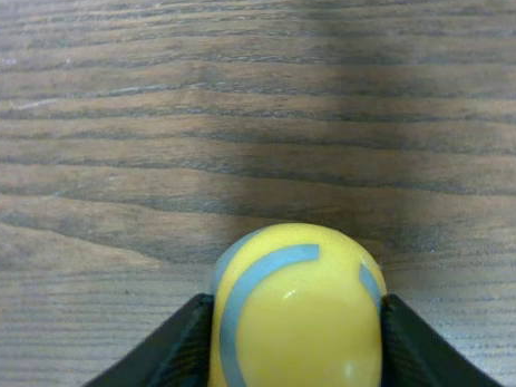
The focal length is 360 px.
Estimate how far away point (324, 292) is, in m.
0.08
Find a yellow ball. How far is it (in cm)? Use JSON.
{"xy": [301, 288], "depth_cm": 8.1}
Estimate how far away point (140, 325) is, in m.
0.14
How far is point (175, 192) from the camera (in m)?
0.15
